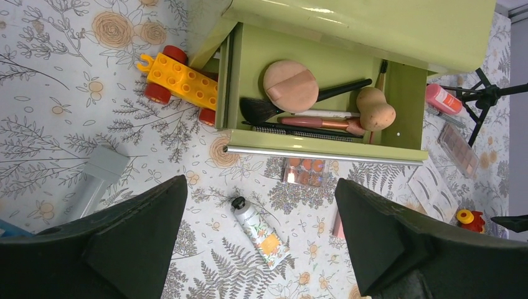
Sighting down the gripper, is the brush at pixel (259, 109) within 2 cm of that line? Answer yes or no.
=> no
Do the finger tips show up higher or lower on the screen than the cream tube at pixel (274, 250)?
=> higher
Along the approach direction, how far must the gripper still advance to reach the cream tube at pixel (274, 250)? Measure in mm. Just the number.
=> 49
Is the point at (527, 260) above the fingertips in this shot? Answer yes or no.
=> no
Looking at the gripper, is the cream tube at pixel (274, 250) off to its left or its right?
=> right
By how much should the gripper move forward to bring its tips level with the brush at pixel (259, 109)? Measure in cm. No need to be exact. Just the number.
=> 12
